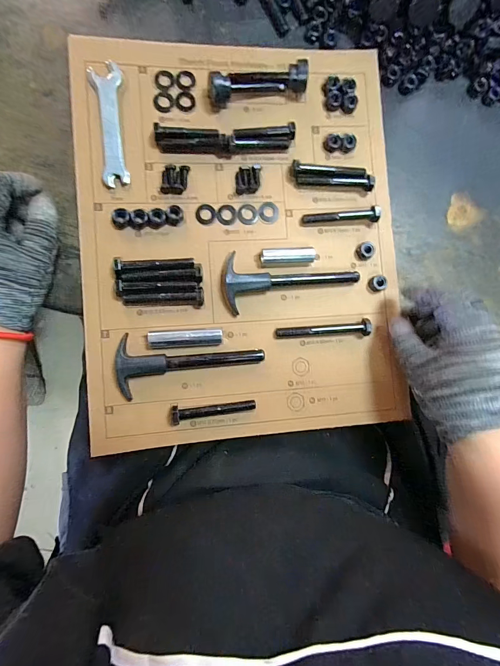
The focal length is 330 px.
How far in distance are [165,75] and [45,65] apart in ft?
0.363

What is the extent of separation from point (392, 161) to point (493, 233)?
0.138 metres

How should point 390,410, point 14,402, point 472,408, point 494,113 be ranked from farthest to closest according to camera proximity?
point 494,113 → point 390,410 → point 14,402 → point 472,408

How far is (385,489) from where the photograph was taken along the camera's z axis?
0.342 metres

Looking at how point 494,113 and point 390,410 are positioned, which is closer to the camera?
point 390,410

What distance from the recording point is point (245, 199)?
1.065 feet

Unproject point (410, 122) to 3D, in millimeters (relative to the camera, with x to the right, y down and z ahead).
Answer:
(171, -224, 354)

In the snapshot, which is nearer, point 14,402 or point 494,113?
point 14,402

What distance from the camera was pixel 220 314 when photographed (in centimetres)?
31.6

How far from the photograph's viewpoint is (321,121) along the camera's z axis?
13.35 inches

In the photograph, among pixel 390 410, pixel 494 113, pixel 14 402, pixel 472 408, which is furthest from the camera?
pixel 494 113

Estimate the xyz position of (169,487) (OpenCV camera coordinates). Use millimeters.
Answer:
(-73, 140, 303)

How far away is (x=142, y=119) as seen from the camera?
315 mm

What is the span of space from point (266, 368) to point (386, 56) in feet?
1.144

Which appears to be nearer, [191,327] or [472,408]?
[472,408]

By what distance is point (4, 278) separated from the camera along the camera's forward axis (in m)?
0.248

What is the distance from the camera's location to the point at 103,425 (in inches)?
11.63

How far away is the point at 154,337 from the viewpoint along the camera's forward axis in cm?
29.3

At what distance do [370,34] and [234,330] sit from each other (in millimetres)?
336

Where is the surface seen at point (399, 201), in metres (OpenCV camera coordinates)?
(0.156, -0.137, 0.347)

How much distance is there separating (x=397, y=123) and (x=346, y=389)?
0.283 m

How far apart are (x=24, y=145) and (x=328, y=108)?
0.295m

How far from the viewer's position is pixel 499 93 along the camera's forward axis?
364 millimetres
